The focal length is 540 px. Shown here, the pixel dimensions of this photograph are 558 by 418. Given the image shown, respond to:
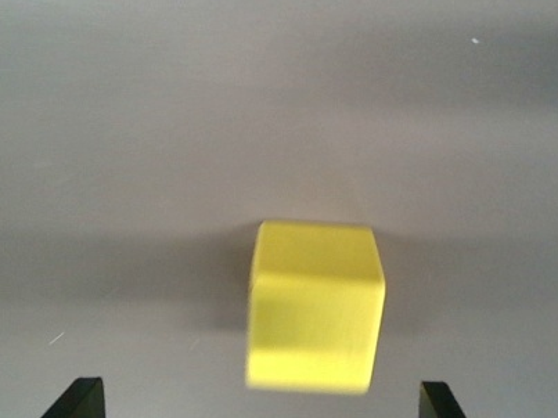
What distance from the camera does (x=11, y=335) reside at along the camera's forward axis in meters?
0.270

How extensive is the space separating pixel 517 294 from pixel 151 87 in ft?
0.630

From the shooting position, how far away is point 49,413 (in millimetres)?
132

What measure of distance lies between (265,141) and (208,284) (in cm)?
7.5

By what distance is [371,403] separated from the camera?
28.2cm

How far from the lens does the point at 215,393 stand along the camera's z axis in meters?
0.282

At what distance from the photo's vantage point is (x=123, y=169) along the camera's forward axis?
233mm

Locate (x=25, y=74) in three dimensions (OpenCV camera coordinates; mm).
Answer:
(-102, -54, 217)

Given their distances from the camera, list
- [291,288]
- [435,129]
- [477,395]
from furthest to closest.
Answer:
[477,395]
[435,129]
[291,288]

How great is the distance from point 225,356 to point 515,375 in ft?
0.493

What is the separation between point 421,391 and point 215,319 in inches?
5.50

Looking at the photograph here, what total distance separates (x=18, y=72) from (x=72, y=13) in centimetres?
3.4

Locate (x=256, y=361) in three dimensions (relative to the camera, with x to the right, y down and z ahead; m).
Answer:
(-0.009, 0.059, 0.210)

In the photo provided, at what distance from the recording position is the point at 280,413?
0.938 feet

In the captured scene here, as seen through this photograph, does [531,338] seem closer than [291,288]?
No

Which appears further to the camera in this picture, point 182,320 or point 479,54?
point 182,320

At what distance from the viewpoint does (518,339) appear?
26.4 cm

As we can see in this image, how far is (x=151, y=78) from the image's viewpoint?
21.7 centimetres

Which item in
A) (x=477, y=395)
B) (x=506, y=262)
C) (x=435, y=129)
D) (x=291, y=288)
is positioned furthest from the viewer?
(x=477, y=395)

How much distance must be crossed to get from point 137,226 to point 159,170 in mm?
29

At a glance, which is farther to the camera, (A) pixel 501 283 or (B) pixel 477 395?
(B) pixel 477 395

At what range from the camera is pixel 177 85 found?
0.217 m

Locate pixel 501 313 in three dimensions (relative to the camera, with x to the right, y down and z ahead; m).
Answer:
(0.109, 0.051, 0.258)
